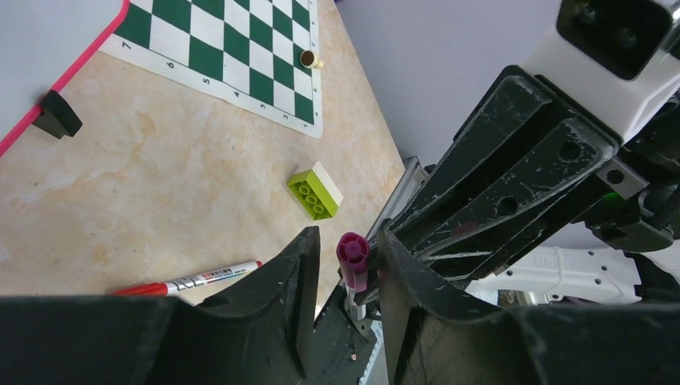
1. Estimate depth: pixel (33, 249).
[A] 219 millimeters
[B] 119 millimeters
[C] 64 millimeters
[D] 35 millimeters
A
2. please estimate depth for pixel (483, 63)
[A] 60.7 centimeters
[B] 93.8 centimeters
A
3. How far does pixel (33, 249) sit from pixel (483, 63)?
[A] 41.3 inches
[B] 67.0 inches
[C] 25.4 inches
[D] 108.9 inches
C
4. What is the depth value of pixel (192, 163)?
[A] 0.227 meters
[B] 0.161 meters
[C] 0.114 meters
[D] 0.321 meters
D
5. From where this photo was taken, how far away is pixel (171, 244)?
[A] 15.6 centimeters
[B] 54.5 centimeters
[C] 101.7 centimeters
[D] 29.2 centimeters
D
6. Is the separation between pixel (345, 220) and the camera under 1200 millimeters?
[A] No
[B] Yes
B
